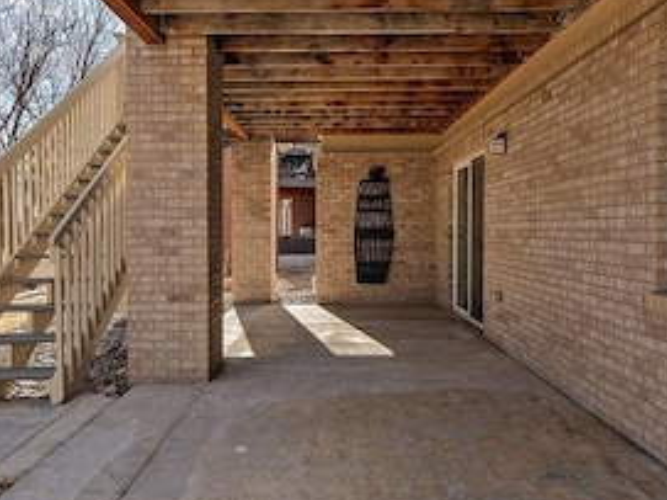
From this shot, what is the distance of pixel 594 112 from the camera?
4335 mm

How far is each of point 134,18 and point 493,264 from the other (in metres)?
4.40

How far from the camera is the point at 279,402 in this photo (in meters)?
4.53

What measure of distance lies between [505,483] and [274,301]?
757 cm

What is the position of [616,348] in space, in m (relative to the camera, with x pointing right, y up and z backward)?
(1.76, -0.61, -3.94)

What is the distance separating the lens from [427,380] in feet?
16.9

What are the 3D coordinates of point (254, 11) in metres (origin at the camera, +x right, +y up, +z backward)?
(-0.53, 1.61, -4.17)

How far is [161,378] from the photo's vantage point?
16.5 ft

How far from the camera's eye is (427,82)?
656 cm

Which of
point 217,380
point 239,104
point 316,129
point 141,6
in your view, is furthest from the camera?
point 316,129

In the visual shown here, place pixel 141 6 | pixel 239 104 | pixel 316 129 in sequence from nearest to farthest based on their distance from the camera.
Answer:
pixel 141 6 → pixel 239 104 → pixel 316 129

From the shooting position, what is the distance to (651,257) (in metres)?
3.56

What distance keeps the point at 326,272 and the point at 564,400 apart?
6.16 m

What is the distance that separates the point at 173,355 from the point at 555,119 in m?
3.60

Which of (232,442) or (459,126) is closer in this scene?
(232,442)

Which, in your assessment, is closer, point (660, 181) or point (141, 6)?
point (660, 181)

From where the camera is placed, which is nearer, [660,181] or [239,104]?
[660,181]

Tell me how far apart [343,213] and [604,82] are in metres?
6.38

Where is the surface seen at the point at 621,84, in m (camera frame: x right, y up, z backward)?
(1.81, 1.04, -3.94)

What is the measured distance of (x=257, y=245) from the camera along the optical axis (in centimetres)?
1036

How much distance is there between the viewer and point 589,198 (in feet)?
14.5

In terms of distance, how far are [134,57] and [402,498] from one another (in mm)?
3850

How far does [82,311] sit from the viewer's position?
4795 millimetres
